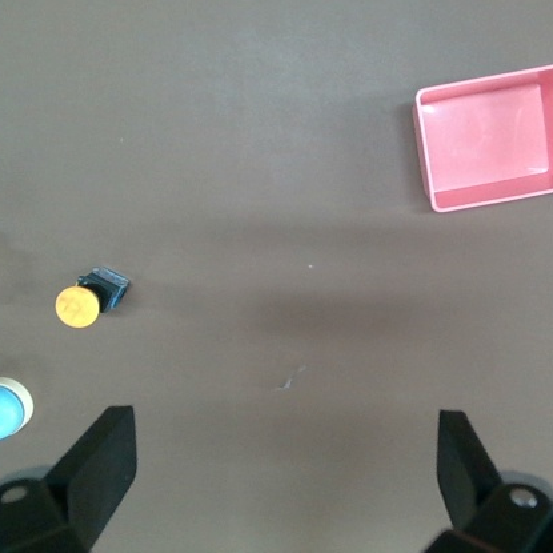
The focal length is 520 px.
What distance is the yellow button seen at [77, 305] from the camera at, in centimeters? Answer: 46.8
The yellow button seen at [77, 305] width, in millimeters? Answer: 39
